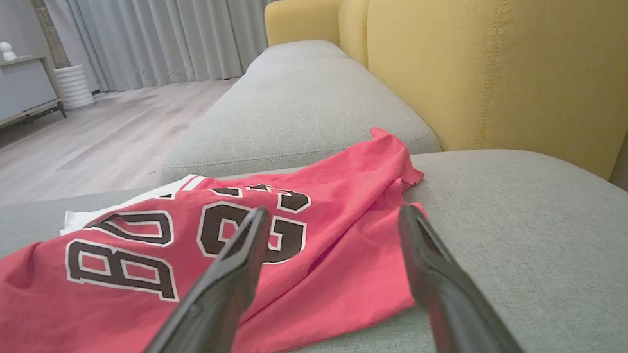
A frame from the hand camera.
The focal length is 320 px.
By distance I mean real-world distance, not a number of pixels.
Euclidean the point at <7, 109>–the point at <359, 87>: 251.4 cm
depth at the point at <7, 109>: 213.1 cm
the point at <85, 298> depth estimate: 18.4 cm
